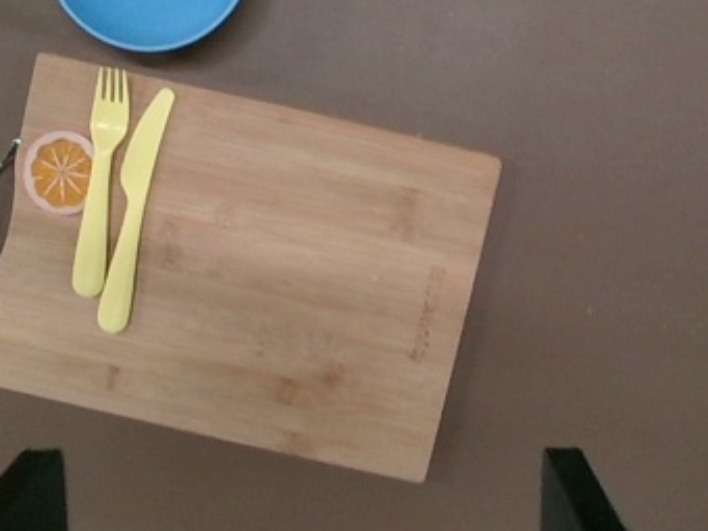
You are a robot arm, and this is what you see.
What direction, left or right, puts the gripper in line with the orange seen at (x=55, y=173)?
left

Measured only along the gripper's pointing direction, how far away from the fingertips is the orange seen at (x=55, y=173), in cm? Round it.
about 39 cm

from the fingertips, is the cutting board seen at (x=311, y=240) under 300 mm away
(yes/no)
no

